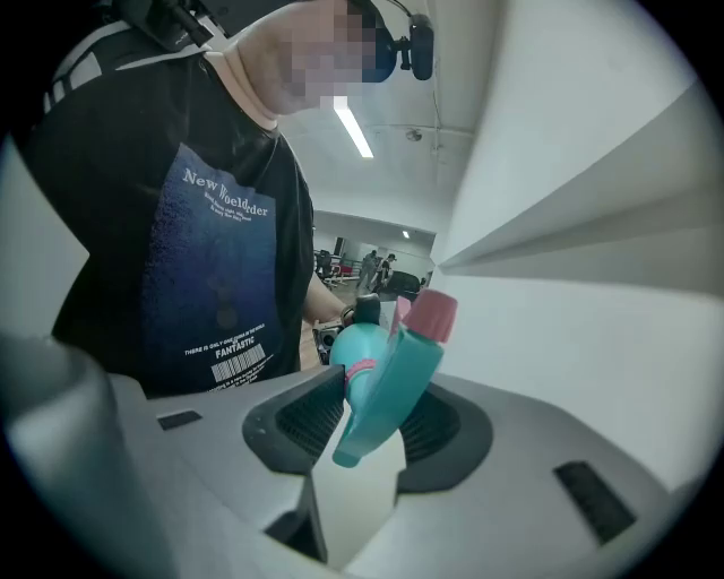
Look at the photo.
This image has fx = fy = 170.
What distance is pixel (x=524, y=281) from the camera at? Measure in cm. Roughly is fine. Looks like 55 centimetres.
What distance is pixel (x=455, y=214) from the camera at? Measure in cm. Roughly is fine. Looks like 230 centimetres.
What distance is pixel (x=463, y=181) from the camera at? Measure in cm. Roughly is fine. Looks like 201 centimetres.
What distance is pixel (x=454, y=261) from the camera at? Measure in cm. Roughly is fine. Looks like 188 centimetres.
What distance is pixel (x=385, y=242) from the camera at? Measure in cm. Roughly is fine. Looks like 534 centimetres.
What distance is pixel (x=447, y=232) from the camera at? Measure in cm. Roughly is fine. Looks like 318 centimetres.
